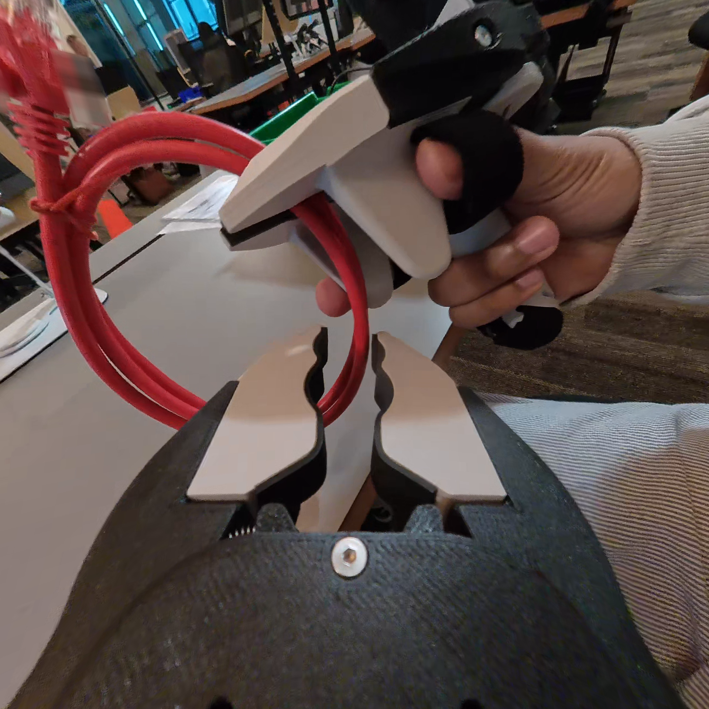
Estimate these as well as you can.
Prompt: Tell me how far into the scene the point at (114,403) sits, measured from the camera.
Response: about 28.4 centimeters

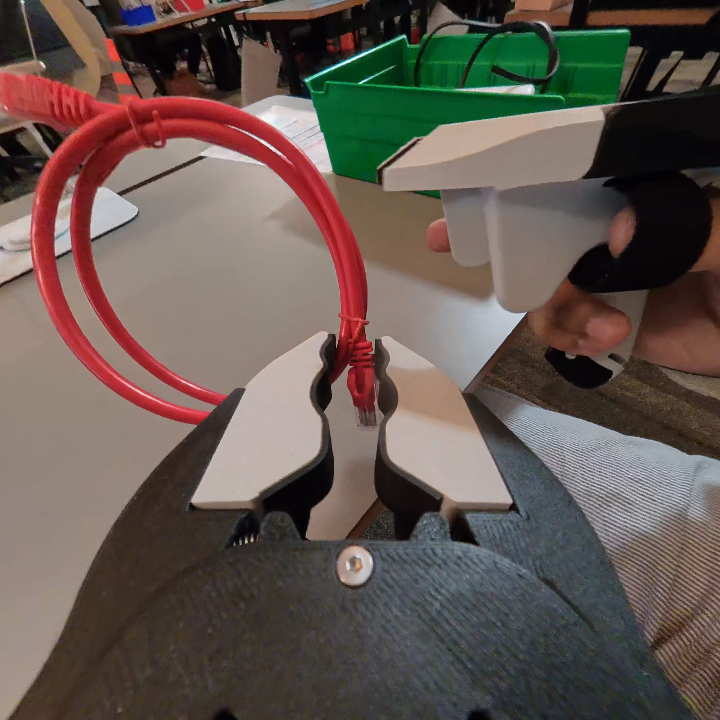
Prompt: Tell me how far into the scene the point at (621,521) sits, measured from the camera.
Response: about 22.2 centimeters

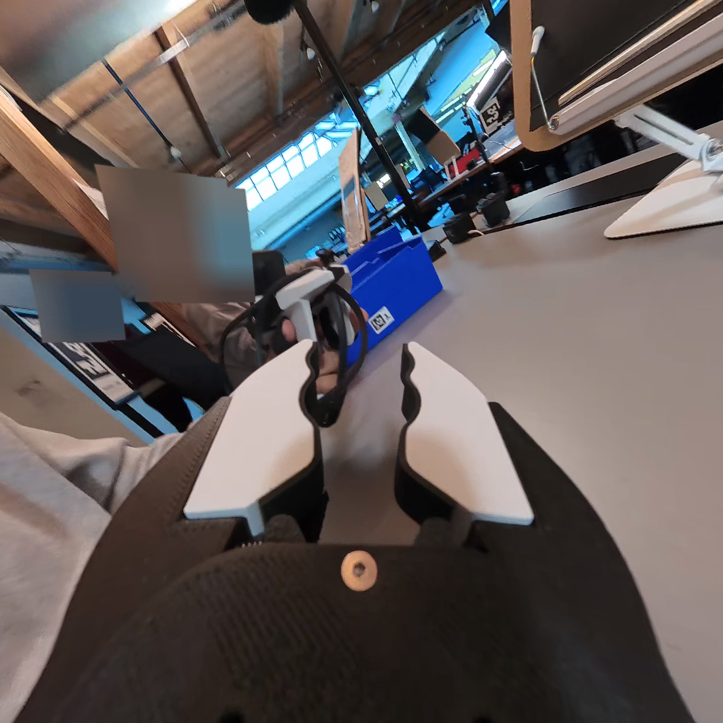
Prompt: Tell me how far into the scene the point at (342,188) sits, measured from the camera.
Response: about 146.7 centimeters

